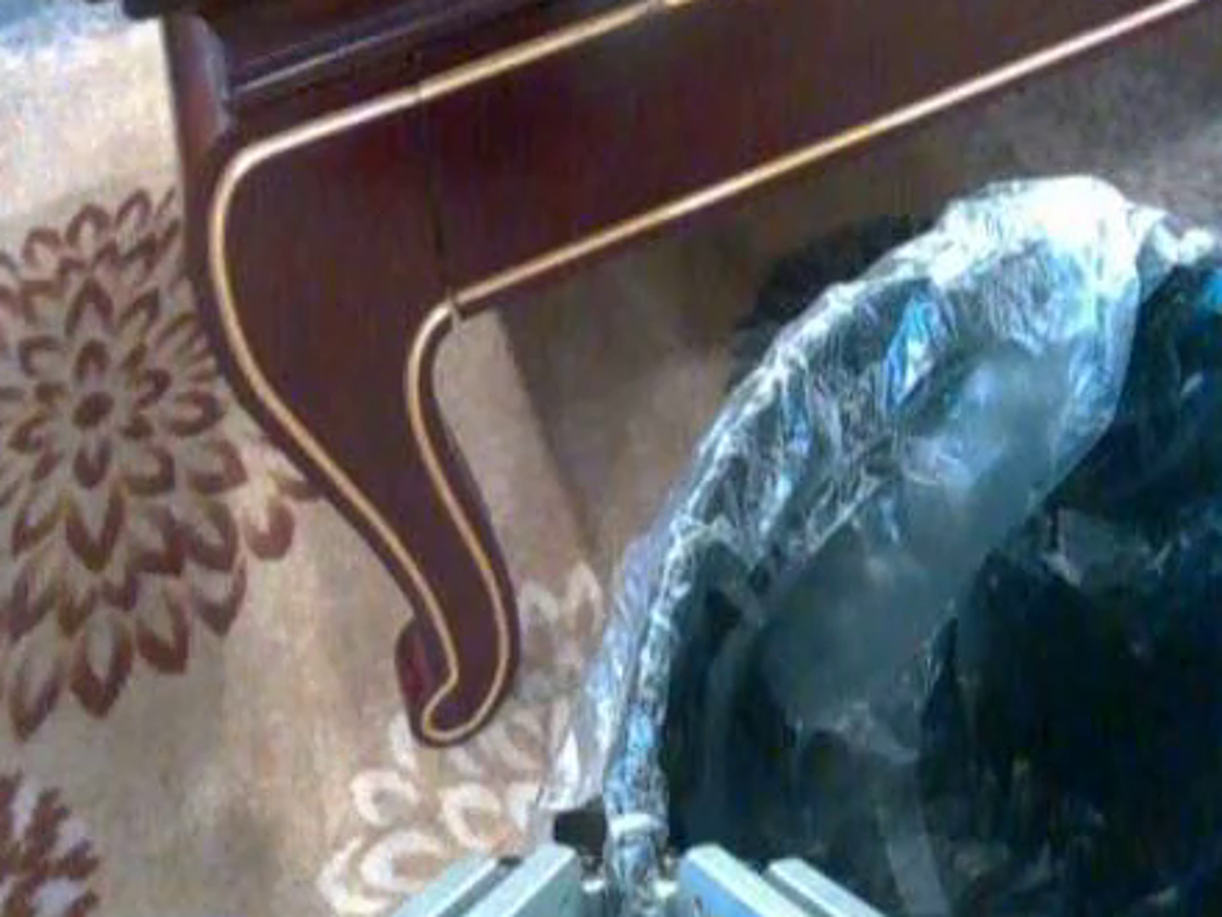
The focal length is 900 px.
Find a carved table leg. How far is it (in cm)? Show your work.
Position in the image: (326, 315)
Edges: (239, 398), (435, 357)
Apparent span = sqrt((435 - 239)**2 + (398 - 357)**2) = 200 px
Actual span ~ 10.5 cm
Depth = focal length * actual span / apparent span = 900 * 10.5 / 200 = 47.2 cm
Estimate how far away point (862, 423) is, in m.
0.207
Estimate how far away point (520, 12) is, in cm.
41.1
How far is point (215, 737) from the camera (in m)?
0.753
